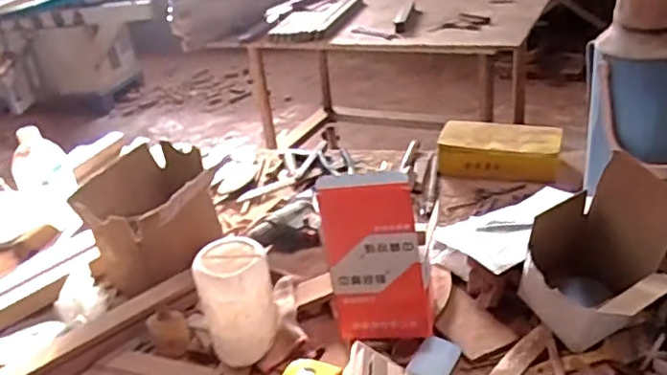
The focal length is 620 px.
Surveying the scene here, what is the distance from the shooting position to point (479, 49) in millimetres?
1819

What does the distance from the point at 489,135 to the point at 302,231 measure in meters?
0.442

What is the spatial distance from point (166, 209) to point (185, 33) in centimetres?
125.5

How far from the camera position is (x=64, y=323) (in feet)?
3.066

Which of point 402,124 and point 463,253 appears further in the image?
point 402,124

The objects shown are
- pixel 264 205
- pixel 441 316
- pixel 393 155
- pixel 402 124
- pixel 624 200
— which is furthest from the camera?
pixel 402 124

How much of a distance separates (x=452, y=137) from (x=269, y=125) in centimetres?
120.8

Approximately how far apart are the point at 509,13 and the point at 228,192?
1178 mm

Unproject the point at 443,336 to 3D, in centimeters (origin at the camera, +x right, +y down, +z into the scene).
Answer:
(15.0, 20.4, 84.3)

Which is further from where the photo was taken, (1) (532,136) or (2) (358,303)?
(1) (532,136)

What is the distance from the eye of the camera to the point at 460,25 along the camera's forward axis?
191.6 centimetres

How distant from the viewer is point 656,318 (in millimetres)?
824

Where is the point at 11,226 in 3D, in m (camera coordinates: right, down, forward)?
(-0.597, 0.072, 1.143)

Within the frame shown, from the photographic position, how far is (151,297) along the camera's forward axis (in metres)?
0.873

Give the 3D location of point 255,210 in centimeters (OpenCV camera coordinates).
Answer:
(-15.0, 4.5, 118.0)

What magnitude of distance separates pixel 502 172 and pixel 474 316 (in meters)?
0.408

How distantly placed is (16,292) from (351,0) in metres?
1.577

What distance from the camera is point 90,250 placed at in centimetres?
100.0

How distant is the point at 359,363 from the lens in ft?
1.817

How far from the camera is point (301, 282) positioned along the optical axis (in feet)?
3.094

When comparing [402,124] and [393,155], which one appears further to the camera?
[402,124]

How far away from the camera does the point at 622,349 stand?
0.787 metres

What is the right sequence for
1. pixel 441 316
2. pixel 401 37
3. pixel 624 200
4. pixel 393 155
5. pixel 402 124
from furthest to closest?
pixel 402 124, pixel 401 37, pixel 393 155, pixel 441 316, pixel 624 200
